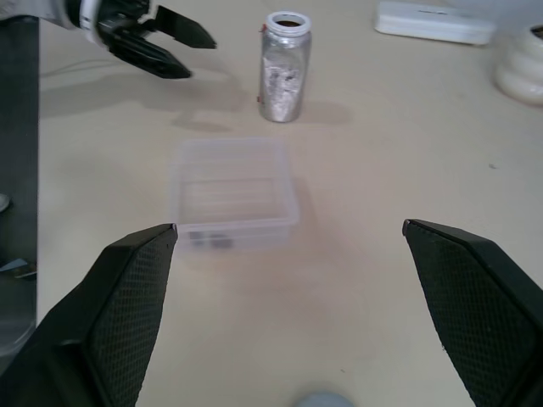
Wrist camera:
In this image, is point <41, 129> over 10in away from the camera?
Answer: Yes.
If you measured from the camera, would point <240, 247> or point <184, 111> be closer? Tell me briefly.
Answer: Looks like point <240, 247>.
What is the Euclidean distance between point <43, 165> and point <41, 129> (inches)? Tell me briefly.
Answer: That's roughly 2.5in.
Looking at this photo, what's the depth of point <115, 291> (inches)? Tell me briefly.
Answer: I'd say 2.5in.
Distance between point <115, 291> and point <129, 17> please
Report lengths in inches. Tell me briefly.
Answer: Approximately 14.6in.
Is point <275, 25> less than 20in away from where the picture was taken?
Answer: Yes.
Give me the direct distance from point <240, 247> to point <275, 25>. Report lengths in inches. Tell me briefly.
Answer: Somewhere around 8.9in.
